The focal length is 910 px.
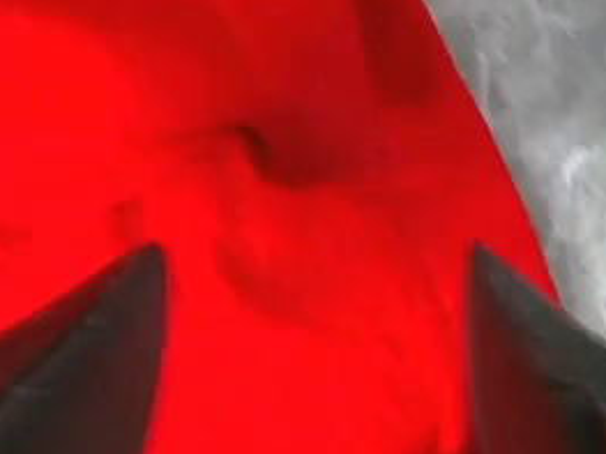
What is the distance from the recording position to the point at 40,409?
0.305 feet

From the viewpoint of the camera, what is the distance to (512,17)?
0.16 meters

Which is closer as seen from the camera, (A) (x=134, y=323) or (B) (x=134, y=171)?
(A) (x=134, y=323)

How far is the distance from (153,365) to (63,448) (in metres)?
0.04

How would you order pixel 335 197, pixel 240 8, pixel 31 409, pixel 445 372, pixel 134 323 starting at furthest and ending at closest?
1. pixel 445 372
2. pixel 335 197
3. pixel 240 8
4. pixel 134 323
5. pixel 31 409

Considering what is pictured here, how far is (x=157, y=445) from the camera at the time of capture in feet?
0.72

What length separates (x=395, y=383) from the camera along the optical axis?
0.20m

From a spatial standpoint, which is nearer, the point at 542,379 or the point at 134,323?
the point at 542,379

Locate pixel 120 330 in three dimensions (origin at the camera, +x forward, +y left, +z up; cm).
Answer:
(12.3, 2.4, -1.4)

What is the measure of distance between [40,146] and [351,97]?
0.200 feet

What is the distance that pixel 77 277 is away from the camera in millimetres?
194

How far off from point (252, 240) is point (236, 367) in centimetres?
3.4

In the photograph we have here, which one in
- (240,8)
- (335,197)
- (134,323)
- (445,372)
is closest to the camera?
(134,323)

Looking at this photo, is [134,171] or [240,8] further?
[134,171]

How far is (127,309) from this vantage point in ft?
0.42

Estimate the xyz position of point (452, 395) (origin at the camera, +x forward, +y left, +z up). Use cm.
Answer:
(20.4, -3.3, -3.7)

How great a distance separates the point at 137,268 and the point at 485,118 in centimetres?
7.2

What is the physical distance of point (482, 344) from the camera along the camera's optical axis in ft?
0.44

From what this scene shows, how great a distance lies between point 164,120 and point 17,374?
3.34 inches

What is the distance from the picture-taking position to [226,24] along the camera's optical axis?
160mm

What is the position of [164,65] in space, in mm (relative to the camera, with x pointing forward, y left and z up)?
(165, 25, 29)

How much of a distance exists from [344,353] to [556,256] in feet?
0.17

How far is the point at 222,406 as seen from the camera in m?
0.21
